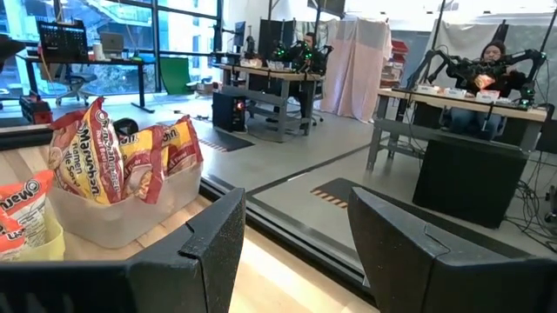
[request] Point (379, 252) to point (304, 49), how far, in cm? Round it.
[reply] approximately 378 cm
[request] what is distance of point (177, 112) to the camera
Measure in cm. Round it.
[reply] approximately 442 cm
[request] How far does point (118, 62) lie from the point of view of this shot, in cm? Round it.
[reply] approximately 404 cm
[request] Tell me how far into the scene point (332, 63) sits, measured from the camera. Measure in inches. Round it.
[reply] approximately 207 in
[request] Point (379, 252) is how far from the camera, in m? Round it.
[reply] approximately 0.09 m
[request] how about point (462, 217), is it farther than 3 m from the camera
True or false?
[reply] false
